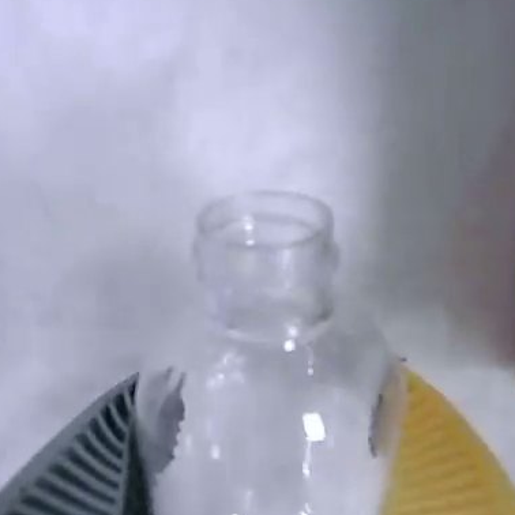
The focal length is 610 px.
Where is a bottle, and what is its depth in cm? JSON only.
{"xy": [262, 397], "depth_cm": 9.7}
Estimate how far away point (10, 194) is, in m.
0.12
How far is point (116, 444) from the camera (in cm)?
10.1
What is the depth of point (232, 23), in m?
0.11
